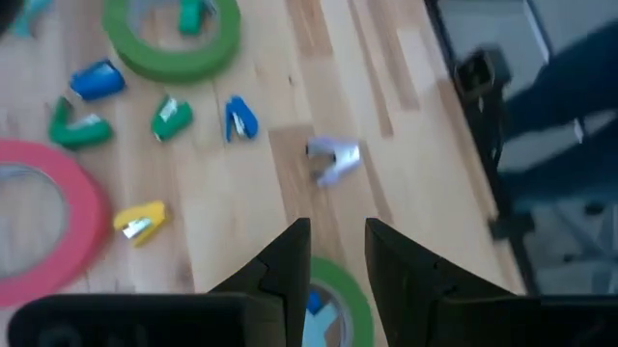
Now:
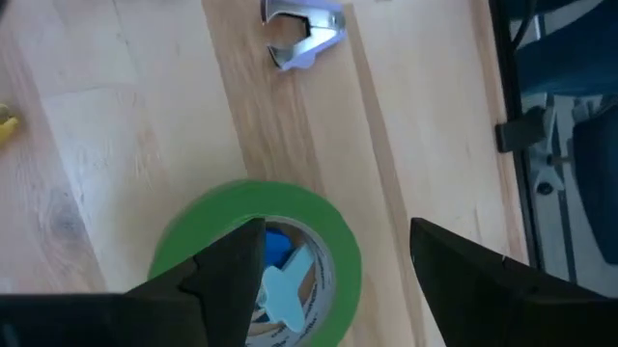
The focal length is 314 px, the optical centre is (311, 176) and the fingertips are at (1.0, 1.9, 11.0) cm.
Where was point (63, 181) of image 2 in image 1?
[185, 248]
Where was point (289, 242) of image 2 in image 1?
[320, 299]
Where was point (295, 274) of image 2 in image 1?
[323, 321]
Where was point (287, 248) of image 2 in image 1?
[318, 303]
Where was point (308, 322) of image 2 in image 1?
out of view
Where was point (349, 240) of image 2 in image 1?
[362, 301]
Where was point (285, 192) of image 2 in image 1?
[318, 263]
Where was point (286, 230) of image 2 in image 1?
[318, 292]
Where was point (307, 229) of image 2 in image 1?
[332, 291]
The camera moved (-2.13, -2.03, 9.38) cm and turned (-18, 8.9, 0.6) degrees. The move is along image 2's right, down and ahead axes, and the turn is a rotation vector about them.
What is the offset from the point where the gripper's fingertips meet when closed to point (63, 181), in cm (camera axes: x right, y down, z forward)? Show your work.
In image 1: (185, 248)
Lens distortion: small
Corrected for the turn = (185, 248) rotated by (18, -8.9, -0.6) degrees = (128, 151)
Shift in x = 128 − 63 = 65 px
Pixels from centre = 128 − 311 = -183 px
Depth = (focal length × move right − pixels from centre × move ahead) ÷ shift = (314 × (-2.13) − (-183) × 9.38) ÷ 65 = (-668.82 − (-1716.54)) ÷ 65 = 1047.72 ÷ 65 = 16.1 cm
Right of the camera ≈ -12.9 cm
Down from the camera ≈ 0.3 cm
From the fingertips = (right, down, depth) − fingertips = (-12.9, 0.3, 16.1) − (1.0, 1.9, 11.0) = (-13.9, -1.6, 5.1) cm
If I closed now, would that point be between the fingertips? no
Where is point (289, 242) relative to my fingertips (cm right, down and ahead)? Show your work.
In image 1: (320, 299)
Lens distortion: small
Corrected for the turn = (320, 299) rotated by (18, -8.9, -0.6) degrees = (272, 195)
Shift in y = 195 − 242 = -47 px
Pixels from centre = 195 − 176 = 19 px
Depth = (focal length × move down − pixels from centre × move ahead) ÷ shift = (314 × (-2.03) − 19 × 9.38) ÷ (-47) = (-637.42 − 178.22) ÷ (-47) = -815.64 ÷ (-47) = 17.4 cm
Right of the camera = (x − centre x) × depth ÷ focal length = (289 − 311) × 17.4 ÷ 314 = -1.2 cm
Down from the camera = (y − centre y) × depth ÷ focal length = (242 − 176) × 17.4 ÷ 314 = 3.7 cm
From the fingertips = (right, down, depth) − fingertips = (-1.2, 3.7, 17.4) − (1.0, 1.9, 11.0) = (-2.2, 1.8, 6.4) cm
If I closed now, would that point be between the fingertips? no
